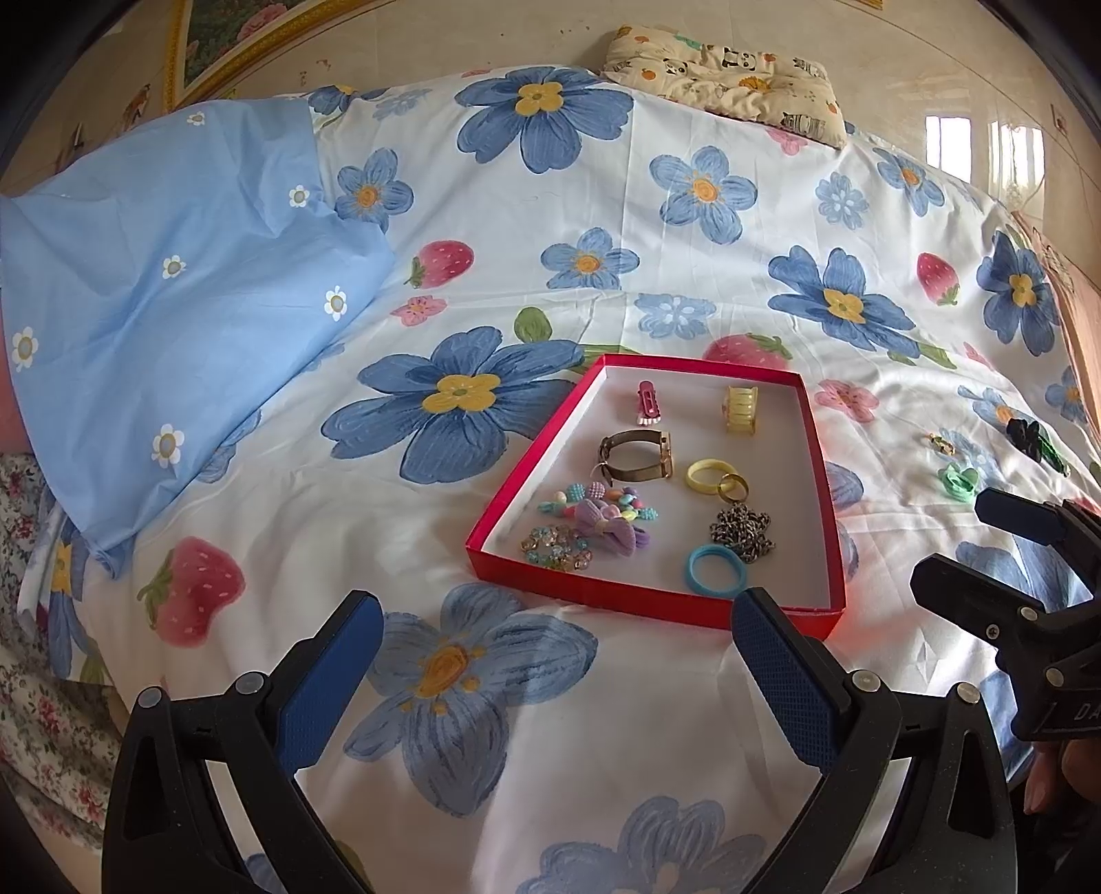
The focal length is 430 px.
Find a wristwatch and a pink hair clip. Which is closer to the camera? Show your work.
Wristwatch: at (663, 470), depth: about 30.6 cm
Pink hair clip: at (602, 522), depth: about 25.7 cm
Depths: 25.7 < 30.6
Closer to the camera: pink hair clip
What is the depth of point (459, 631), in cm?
21.2
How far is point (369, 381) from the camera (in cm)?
45.1
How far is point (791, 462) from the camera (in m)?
0.31
